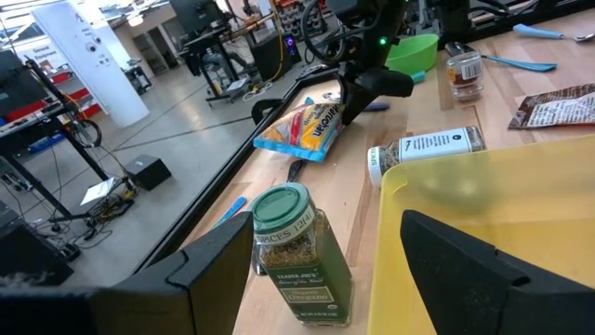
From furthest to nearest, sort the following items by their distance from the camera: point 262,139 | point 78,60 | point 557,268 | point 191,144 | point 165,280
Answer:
point 78,60
point 191,144
point 262,139
point 557,268
point 165,280

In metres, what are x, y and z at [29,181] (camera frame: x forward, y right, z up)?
(2.678, -2.436, -0.103)

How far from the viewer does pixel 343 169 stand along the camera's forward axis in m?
0.40

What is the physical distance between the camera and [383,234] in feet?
0.65

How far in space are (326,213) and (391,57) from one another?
0.43 metres

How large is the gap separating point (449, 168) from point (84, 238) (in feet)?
10.67

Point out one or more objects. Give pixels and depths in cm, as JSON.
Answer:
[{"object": "green-lidded spice jar", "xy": [297, 256], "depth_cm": 19.4}]

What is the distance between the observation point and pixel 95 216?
9.410ft

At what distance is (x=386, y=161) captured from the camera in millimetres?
309

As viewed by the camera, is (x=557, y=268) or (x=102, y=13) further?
(x=102, y=13)

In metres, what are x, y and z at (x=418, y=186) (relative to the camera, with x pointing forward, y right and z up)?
(0.243, 0.096, -0.013)

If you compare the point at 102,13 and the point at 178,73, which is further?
the point at 178,73

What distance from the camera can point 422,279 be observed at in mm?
91

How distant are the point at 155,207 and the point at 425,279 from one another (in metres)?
2.94

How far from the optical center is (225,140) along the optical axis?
3383 millimetres

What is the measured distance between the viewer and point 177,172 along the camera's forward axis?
3163 mm

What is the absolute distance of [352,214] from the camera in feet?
1.04

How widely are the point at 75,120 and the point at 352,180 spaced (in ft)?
11.20
